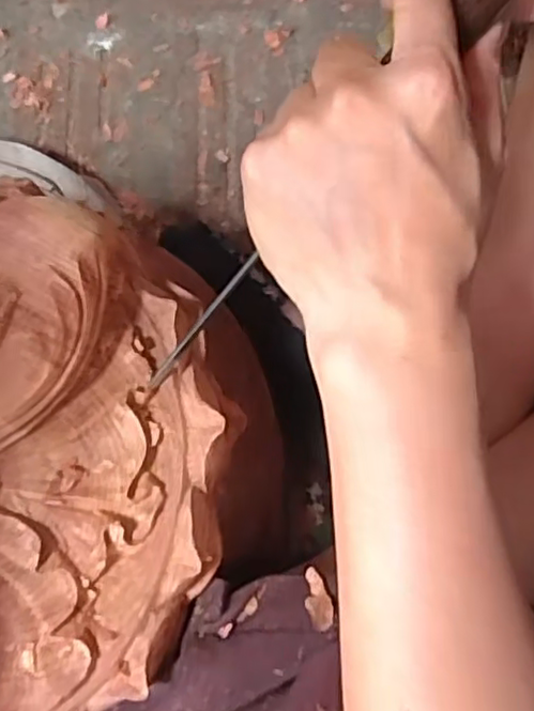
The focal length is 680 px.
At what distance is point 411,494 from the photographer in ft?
0.71

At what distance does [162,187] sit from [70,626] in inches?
10.72

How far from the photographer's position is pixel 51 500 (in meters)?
0.24

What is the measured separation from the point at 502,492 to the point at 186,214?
0.780 feet

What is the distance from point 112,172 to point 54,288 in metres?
0.24

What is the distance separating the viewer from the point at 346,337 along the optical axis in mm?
221

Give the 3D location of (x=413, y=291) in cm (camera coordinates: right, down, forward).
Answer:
(4.4, -2.2, 21.6)

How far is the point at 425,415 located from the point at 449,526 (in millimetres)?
32

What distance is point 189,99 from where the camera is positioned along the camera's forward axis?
44.0 centimetres

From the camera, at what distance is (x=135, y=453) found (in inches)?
9.81

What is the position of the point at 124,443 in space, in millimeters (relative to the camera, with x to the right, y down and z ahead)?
(-52, 29, 250)

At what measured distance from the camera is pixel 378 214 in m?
0.21

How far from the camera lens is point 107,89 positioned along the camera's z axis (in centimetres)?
43.8

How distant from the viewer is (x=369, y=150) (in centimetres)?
20.0

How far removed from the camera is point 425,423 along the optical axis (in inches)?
8.55

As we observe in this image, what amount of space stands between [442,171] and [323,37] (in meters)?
0.31

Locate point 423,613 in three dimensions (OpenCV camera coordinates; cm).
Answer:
(4.3, 7.0, 21.5)
